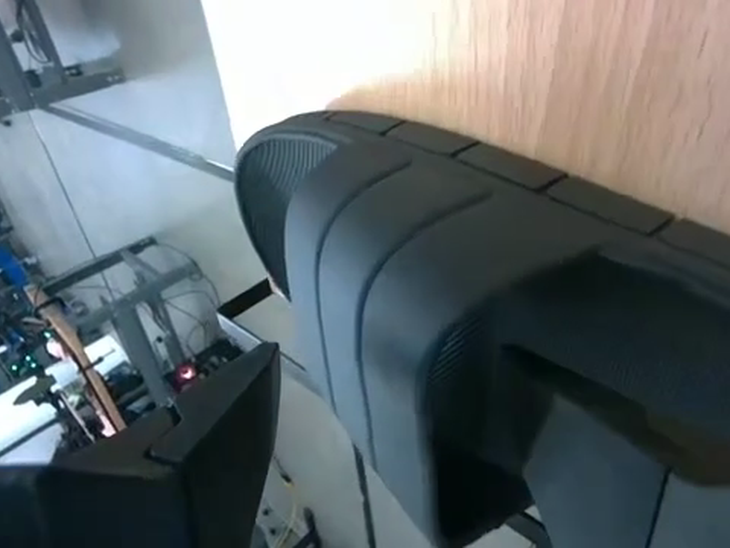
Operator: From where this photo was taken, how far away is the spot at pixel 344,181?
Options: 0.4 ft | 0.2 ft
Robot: 0.4 ft
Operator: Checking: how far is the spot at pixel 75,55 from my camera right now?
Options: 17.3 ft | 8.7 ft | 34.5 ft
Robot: 8.7 ft
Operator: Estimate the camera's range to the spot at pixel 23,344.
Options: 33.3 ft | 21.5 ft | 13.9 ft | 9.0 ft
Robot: 9.0 ft
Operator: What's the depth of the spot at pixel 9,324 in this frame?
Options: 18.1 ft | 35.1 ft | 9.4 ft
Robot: 9.4 ft
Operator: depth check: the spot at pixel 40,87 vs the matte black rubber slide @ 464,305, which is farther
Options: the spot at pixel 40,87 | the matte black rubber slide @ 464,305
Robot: the spot at pixel 40,87
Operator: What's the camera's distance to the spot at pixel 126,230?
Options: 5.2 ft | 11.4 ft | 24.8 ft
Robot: 11.4 ft
